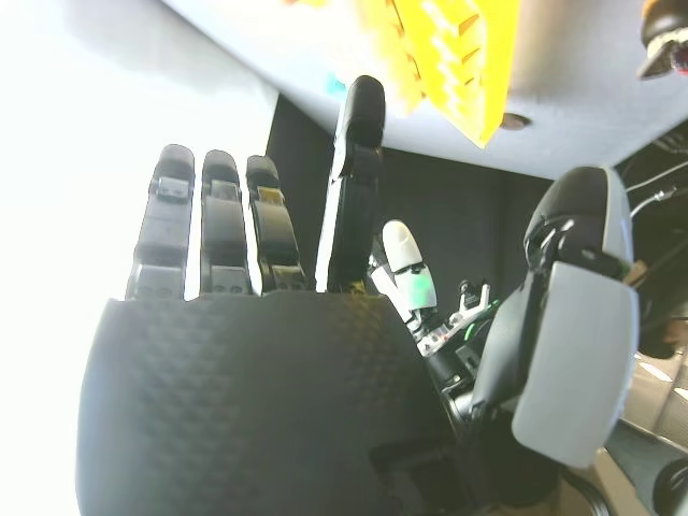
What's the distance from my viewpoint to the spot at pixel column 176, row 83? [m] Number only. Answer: 0.489
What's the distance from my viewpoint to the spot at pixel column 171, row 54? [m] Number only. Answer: 0.466
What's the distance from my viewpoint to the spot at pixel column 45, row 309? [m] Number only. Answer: 0.400
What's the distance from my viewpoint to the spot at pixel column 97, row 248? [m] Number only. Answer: 0.441
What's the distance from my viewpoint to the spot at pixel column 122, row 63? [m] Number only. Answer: 0.416
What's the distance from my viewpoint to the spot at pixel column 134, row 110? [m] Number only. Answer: 0.449
